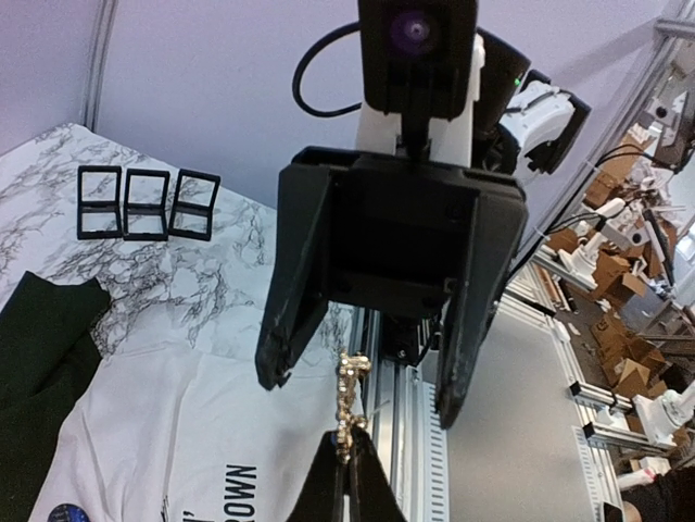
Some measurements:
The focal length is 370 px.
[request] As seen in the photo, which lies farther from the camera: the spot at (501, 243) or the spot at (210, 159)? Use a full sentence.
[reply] Between the spot at (501, 243) and the spot at (210, 159), the greater distance from the camera belongs to the spot at (210, 159).
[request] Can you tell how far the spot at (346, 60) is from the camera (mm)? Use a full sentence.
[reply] The spot at (346, 60) appears at a camera distance of 591 millimeters.
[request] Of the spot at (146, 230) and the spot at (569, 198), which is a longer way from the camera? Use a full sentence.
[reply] As for the spot at (146, 230) and the spot at (569, 198), the farther away is the spot at (569, 198).
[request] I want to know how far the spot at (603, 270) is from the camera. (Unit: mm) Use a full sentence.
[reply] The spot at (603, 270) lies at roughly 3293 millimeters from the camera.
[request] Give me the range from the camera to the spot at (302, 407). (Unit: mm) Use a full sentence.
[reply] Looking through the camera, the spot at (302, 407) is about 403 millimeters away.
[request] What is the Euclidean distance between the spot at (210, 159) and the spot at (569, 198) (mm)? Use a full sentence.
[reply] The 3D distance between the spot at (210, 159) and the spot at (569, 198) comes to 751 millimeters.
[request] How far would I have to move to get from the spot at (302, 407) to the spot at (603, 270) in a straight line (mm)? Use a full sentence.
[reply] The distance of the spot at (302, 407) from the spot at (603, 270) is about 4030 millimeters.
